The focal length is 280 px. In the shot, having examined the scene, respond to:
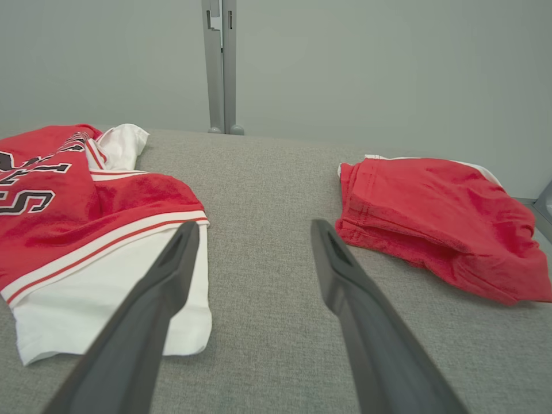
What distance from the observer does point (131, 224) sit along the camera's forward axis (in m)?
0.220

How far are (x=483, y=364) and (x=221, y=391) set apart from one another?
0.544 feet

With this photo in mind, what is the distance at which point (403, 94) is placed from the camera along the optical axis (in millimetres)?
698

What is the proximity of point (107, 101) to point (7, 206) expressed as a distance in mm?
587

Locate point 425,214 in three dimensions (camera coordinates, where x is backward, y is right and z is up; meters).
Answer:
(-0.246, 0.122, -0.006)

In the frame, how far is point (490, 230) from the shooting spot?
0.860ft

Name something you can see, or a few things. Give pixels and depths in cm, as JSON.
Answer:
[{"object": "metal post", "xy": [215, 64], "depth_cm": 64.4}]

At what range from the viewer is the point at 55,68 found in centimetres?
63.6

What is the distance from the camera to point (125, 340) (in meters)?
0.060

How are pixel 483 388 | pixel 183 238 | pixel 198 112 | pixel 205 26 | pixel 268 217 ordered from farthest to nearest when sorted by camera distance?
pixel 198 112 > pixel 205 26 > pixel 268 217 > pixel 483 388 > pixel 183 238

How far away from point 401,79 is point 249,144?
46.4 centimetres

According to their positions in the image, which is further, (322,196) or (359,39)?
(359,39)

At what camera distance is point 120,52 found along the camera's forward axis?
620 millimetres

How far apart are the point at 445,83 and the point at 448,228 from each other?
596mm

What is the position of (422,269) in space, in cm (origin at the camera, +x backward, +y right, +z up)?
(-24.4, 11.9, -5.1)

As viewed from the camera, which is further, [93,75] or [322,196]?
[93,75]

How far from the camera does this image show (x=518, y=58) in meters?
0.649

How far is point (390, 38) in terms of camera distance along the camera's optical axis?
62.1 centimetres
